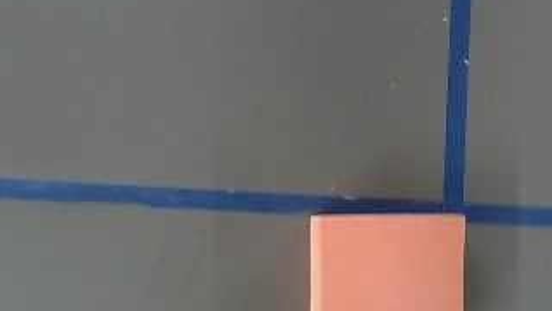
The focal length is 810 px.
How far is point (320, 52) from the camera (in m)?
0.383
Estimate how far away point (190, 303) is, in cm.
38.5
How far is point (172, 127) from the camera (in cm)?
38.2
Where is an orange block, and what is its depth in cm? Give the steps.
Position in the image: (386, 271)
Edges: (311, 289), (462, 289)
Size in pixels = 462 - 311 = 151 px
Physical size ≈ 6.2 cm
Distance from the camera = focal length × physical size / size in pixels = 810 × 6.2 / 151 = 33.3 cm
